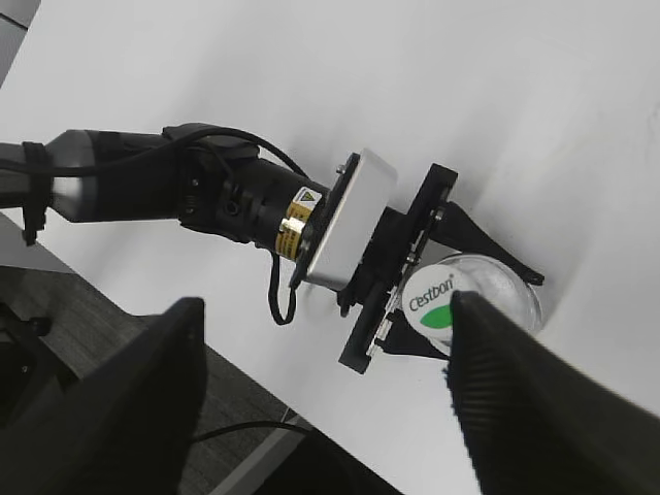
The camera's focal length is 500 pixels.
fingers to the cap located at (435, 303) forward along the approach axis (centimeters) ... 8.2
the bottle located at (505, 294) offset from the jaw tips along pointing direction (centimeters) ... 12.2
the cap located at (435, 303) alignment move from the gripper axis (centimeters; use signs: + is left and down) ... (-4.7, 4.5)
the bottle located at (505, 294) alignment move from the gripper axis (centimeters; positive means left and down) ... (-9.4, 6.6)
